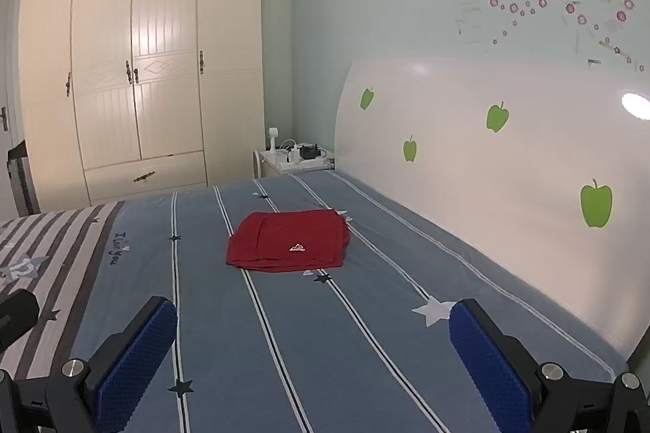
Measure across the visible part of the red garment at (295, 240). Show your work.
Actual size ≈ 34.7 cm
Edges: (227, 244), (350, 238)
Size in pixels = √((350 - 227)² + (244 - 238)²) = 123 px
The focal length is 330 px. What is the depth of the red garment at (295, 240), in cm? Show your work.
Distance = focal length × actual size / size in pixels = 330 × 34.7 / 123 = 93.1 cm
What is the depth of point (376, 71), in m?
1.300
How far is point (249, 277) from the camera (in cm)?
75.8
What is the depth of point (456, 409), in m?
0.397
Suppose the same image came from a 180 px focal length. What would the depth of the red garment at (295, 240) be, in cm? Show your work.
Distance = focal length × actual size / size in pixels = 180 × 34.7 / 123 = 50.8 cm
